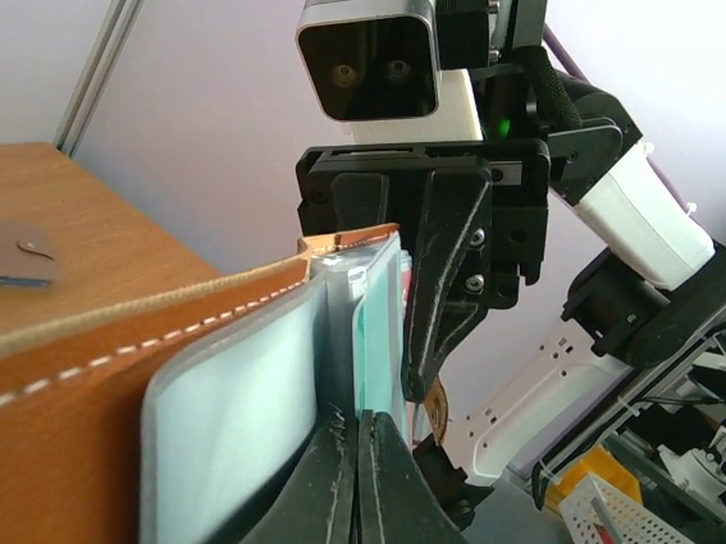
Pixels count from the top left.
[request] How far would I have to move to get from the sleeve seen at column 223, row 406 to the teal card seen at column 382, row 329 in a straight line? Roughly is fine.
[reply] ~0.06 m
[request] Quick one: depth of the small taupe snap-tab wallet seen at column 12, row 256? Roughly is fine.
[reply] Roughly 0.56 m.
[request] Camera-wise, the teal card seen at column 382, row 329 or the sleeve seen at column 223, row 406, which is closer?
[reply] The sleeve, by the look of it.
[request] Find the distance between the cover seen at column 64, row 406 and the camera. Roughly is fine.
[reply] Approximately 0.05 m.
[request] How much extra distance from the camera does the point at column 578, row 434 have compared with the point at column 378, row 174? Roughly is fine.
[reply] Roughly 0.66 m farther from the camera.
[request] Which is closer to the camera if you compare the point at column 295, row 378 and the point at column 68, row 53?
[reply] Going with the point at column 295, row 378.
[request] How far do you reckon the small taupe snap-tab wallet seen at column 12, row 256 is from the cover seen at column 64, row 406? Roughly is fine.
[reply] 0.64 m or so.
